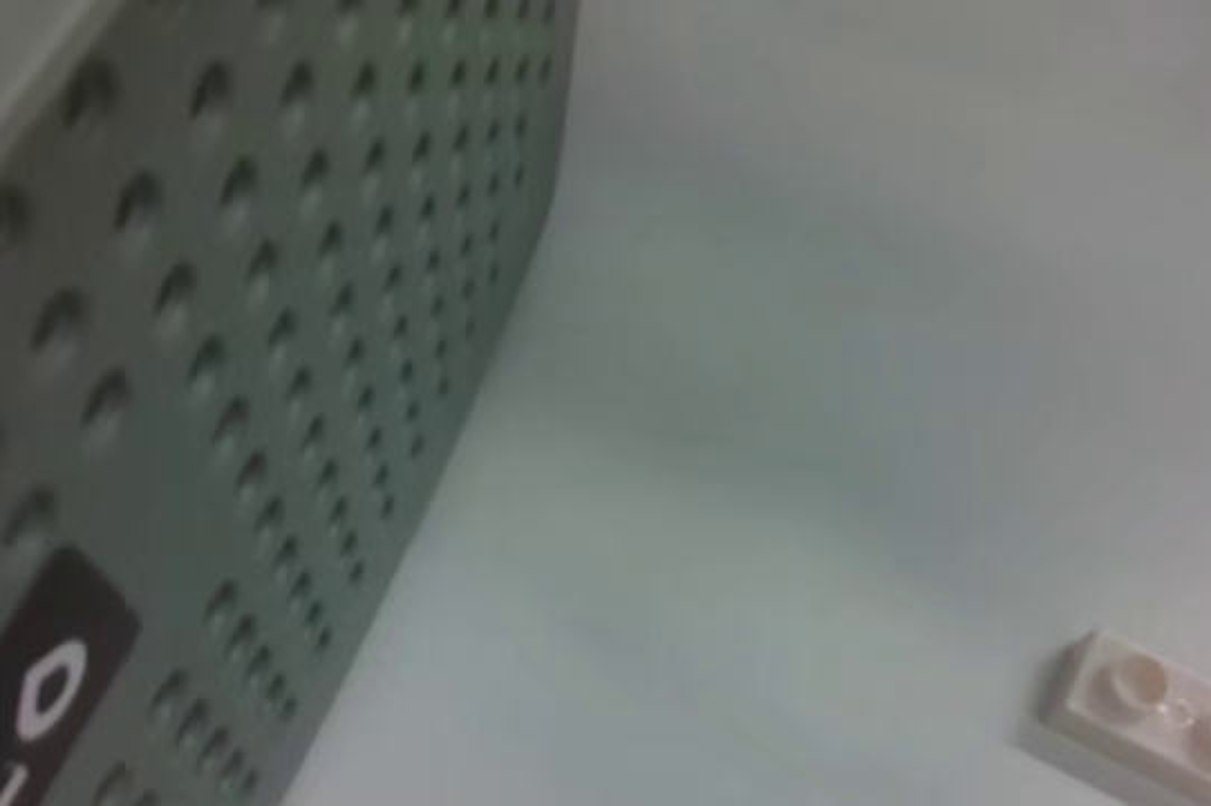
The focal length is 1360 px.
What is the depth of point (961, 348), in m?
0.240
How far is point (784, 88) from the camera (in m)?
0.259
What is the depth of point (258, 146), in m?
0.104
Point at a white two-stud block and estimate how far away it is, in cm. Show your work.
Location: (1133, 706)
Opposite edges: (1142, 773), (1193, 674)
Size in the image = √((1193 - 1142)² + (773 - 674)²) = 111 px
Actual size ≈ 1.7 cm
Distance from the camera = focal length · actual size / size in the image = 1360 · 1.7 / 111 = 20.8 cm
